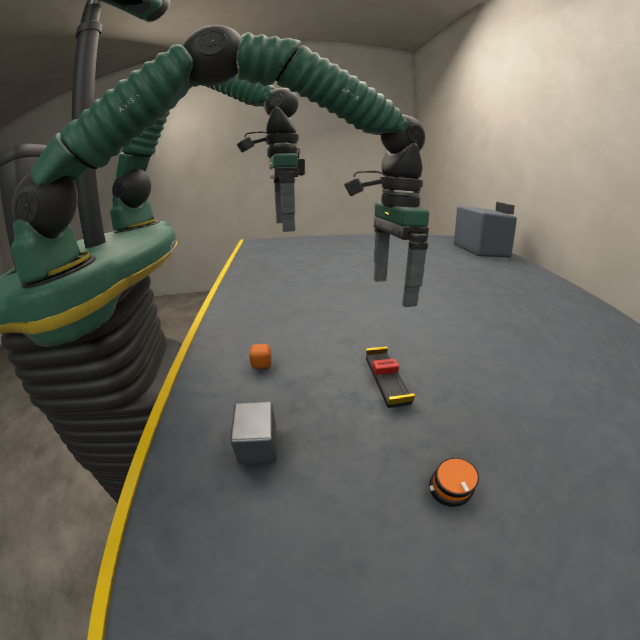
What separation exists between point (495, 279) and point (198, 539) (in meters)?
1.320

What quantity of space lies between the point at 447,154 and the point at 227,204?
2.297m

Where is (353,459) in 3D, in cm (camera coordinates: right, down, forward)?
(5.0, 20.8, 40.8)

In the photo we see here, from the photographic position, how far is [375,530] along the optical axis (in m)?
0.302

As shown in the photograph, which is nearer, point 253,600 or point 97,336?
point 253,600

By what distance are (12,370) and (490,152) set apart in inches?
184.24

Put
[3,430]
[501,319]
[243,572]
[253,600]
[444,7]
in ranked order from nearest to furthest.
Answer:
[253,600] → [243,572] → [501,319] → [3,430] → [444,7]

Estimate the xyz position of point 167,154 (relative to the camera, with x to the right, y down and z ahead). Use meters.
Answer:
(-1.643, -1.783, 2.572)

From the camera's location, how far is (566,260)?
1.252 metres

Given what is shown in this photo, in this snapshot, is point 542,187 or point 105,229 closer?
point 542,187

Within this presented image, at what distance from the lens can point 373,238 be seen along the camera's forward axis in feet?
5.826

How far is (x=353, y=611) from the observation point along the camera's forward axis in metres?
0.208

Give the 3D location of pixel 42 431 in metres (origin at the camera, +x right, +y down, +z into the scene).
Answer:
(-1.865, 0.749, 1.278)

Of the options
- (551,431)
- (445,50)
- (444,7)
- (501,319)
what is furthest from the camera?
(445,50)

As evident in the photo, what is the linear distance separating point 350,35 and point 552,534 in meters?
3.667

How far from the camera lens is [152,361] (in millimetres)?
598

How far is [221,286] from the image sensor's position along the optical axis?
106.7cm

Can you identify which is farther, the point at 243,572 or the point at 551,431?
the point at 551,431

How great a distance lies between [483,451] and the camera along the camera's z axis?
1.297 ft

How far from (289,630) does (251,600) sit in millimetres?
55

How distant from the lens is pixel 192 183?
9.096 ft

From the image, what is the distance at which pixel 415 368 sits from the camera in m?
0.605

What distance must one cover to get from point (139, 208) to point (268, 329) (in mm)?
483
